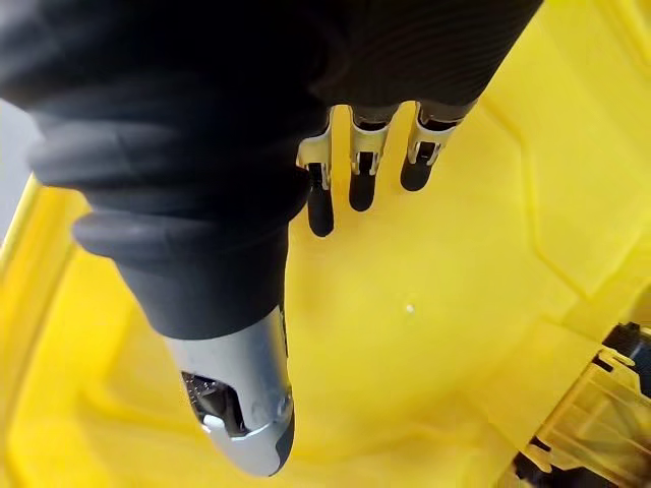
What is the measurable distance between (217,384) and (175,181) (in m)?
0.047

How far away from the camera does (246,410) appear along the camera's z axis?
7.5cm

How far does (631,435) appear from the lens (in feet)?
0.592

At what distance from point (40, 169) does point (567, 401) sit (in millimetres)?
286

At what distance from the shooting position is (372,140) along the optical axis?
0.133m

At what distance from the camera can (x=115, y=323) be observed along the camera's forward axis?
0.142m

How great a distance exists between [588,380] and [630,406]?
0.078ft

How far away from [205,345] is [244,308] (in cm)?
1.2

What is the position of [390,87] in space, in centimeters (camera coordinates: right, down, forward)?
(1.7, -3.9, 7.1)

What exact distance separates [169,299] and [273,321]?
0.023m

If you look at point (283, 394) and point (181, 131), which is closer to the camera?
point (181, 131)

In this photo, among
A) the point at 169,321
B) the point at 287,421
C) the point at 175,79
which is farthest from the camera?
the point at 287,421

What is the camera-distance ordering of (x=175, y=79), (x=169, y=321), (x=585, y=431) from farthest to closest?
(x=585, y=431) > (x=169, y=321) > (x=175, y=79)

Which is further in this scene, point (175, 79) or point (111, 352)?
point (111, 352)

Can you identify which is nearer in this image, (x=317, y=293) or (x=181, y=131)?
(x=181, y=131)

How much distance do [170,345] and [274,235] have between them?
0.112ft

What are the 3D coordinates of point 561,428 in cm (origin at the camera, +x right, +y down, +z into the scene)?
(16.1, 11.4, 20.0)

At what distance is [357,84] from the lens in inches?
2.65

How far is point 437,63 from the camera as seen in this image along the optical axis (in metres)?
0.066

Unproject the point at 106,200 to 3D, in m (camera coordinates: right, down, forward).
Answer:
(-0.035, -0.009, 0.051)

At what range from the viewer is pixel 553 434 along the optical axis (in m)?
0.200

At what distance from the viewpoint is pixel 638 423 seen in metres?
0.179

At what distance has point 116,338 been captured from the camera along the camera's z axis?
14.6cm
